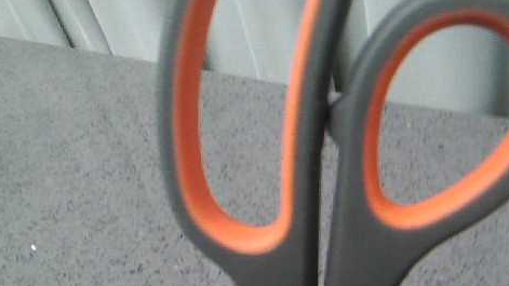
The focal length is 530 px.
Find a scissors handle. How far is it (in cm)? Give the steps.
Pixel: (382, 235)
Endpoints: (333, 117), (470, 224)
Span in pixels = √((470 − 333)² + (224 − 117)²) = 174 px
Physical span ≈ 3.0 cm
Distance from the camera = focal length × physical span / span in pixels = 530 × 3.0 / 174 = 9.1 cm
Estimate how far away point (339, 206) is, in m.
0.093
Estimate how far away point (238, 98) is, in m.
0.464
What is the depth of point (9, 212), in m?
0.387
